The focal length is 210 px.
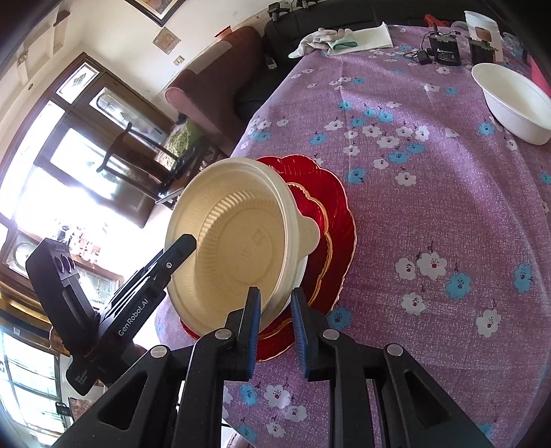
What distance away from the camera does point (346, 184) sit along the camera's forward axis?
0.210m

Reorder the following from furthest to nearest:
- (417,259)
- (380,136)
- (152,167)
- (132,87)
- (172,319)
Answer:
(132,87) → (152,167) → (172,319) → (380,136) → (417,259)

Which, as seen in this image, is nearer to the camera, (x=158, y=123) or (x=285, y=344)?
(x=285, y=344)

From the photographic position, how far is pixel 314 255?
16.7 cm

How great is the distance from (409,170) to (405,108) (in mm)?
94

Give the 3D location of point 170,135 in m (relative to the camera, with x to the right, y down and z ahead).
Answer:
(-1.443, -1.455, 2.506)

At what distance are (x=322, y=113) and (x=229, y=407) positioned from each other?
1.319 ft

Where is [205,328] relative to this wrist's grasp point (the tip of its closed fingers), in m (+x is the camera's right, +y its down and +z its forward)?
(-0.059, 0.042, 0.036)

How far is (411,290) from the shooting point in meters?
0.137

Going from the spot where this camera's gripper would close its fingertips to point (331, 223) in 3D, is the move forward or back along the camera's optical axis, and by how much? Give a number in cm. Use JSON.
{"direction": "forward", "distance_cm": 3.5}

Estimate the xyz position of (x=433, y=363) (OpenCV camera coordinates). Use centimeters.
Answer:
(11.9, 9.2, 10.1)

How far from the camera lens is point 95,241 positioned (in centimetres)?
227.7

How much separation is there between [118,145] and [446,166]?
5.403 ft

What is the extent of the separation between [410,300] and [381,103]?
239 millimetres

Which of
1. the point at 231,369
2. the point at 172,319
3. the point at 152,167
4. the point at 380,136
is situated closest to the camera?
the point at 231,369

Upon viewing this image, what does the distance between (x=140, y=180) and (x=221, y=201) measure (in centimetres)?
146.2

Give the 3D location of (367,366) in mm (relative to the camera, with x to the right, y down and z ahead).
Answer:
(36, 48, 63)

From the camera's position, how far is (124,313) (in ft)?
0.353

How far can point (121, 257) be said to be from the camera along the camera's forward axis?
8.564 feet

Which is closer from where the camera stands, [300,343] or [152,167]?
[300,343]

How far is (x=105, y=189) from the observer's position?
2.167 m

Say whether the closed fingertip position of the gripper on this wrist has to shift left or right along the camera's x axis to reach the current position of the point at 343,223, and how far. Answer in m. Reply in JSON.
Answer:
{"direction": "right", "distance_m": 0.052}

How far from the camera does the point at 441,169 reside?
0.152 meters

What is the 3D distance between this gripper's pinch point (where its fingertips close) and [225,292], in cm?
7.8

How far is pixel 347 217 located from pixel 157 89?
325.6cm

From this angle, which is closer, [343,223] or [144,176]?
[343,223]

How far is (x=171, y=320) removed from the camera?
260 millimetres
